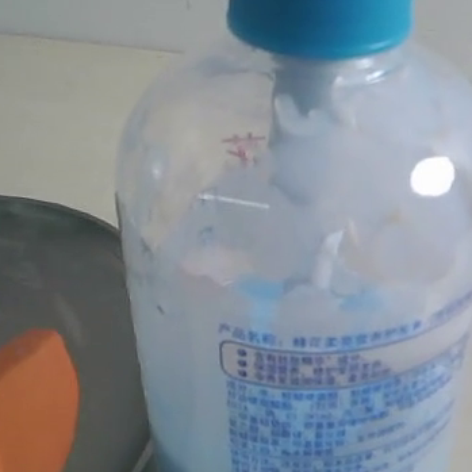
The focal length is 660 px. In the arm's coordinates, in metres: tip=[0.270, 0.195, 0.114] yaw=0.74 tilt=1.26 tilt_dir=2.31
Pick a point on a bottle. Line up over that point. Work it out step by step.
Bottle: pixel (309, 184)
Spot straight below the gripper: (329, 441)
Offset right in the image ~ -0.006 m
Offset up in the image ~ 0.022 m
Image right, in the arm's axes = (cos(yaw), sin(yaw)) = (cos(0.74), sin(0.74)) = (0.738, 0.674)
Image up, in the arm's axes = (-sin(yaw), cos(yaw)) = (-0.674, 0.738)
Move = offset right * image right + offset up * image up = -0.006 * (0.738, 0.674) + 0.022 * (-0.674, 0.738) = (-0.019, 0.012) m
New position = tip + move = (0.270, 0.195) + (-0.019, 0.012) = (0.251, 0.207) m
Length of the move = sqrt((-0.019)**2 + 0.012**2) = 0.022 m
Already lined up (within 0.02 m)? 0.022 >= 0.02, so no
